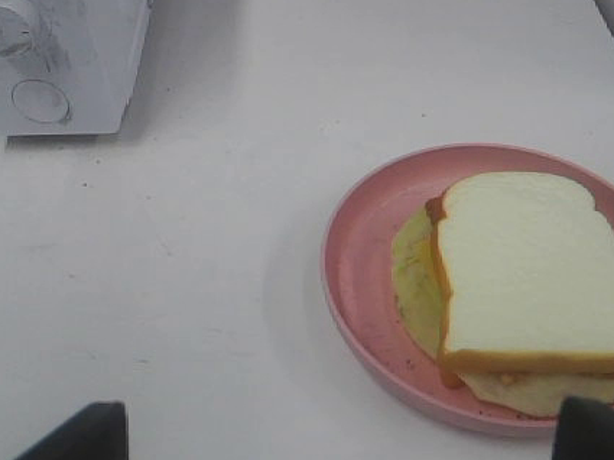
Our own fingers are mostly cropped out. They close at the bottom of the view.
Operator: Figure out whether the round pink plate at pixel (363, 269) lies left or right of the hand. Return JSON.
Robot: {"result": "right"}
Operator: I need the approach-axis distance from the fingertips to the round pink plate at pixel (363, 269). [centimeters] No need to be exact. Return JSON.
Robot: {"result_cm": 31}
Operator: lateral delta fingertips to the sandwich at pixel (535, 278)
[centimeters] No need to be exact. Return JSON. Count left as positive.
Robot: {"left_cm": -11}
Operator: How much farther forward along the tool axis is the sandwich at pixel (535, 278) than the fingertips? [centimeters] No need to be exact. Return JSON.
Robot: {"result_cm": 25}
